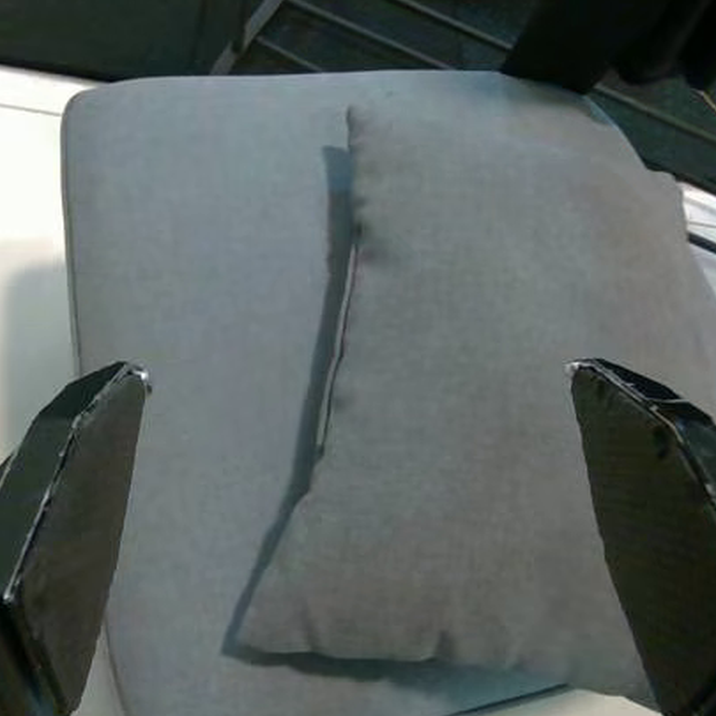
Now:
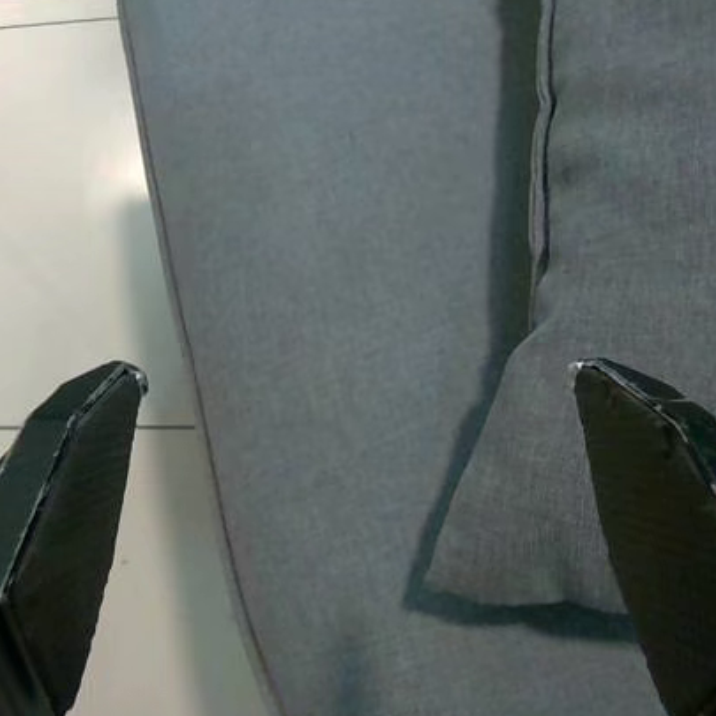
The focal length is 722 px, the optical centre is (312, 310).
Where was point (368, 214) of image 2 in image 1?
[229, 391]
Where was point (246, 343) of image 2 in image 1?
hidden
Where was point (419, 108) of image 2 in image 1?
[272, 321]
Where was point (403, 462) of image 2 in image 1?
[229, 561]
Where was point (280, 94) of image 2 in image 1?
[180, 290]
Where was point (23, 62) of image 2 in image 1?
out of view
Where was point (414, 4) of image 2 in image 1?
[280, 242]
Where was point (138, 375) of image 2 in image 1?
on the gripper
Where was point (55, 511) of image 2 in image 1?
on the gripper
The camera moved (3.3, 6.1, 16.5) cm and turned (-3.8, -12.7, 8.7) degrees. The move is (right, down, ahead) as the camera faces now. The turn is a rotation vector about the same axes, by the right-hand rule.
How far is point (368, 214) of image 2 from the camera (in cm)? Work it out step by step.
In image 1: (229, 391)
Lens distortion: small
Corrected for the turn = (229, 391) rotated by (3.8, 12.7, -8.7) degrees = (399, 342)
Parallax in y = 342 - 214 = 128 px
Pixels from centre = 342 - 310 = 32 px
Depth = (focal length * move down - pixels from centre * move ahead) / parallax = (722 * 6.1 - 32 * 16.5) / 128 = (4404.2 - 528) / 128 = 3876.2 / 128 = 30.3 cm
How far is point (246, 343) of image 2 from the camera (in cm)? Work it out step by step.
In image 1: hidden, so can't triangulate
Estimated depth ≈ 29.5 cm
